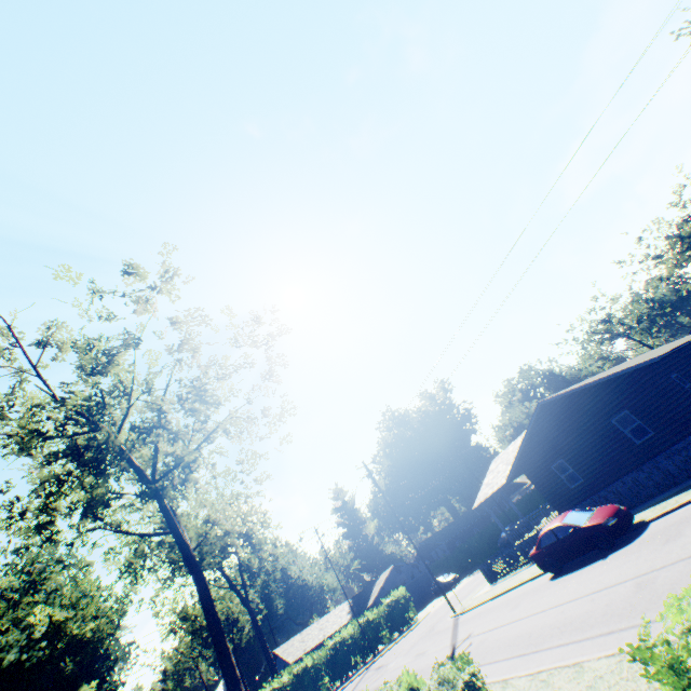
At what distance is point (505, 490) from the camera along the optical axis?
63.7 metres

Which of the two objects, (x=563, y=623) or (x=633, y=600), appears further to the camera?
(x=563, y=623)

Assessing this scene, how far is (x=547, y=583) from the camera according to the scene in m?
15.3

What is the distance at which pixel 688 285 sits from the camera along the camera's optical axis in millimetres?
56312

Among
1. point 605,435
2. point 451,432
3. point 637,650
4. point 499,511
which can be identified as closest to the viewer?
point 637,650

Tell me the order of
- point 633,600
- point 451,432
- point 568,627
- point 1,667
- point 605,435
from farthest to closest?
point 451,432, point 1,667, point 605,435, point 568,627, point 633,600

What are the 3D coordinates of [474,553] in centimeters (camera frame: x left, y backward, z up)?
(-1638, -4388, -2639)

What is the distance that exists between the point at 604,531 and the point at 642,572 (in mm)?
4658

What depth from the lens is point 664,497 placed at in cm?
1490

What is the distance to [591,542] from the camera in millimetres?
14336

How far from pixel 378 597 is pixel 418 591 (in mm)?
6025

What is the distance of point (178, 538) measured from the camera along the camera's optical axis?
667 inches

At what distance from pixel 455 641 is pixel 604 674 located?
1319 centimetres

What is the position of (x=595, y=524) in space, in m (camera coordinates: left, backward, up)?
(-10.26, -14.19, -7.34)

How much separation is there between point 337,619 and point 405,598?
1633 centimetres

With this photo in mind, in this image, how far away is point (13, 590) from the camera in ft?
157

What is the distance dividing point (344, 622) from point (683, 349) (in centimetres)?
4746

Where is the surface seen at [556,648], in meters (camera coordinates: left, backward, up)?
(-5.61, -9.18, -8.05)

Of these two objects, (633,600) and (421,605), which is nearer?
(633,600)

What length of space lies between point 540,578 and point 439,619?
12886 mm

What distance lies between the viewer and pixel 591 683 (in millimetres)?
6582

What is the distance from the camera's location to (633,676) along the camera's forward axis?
19.7 feet

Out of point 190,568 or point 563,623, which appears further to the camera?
point 190,568
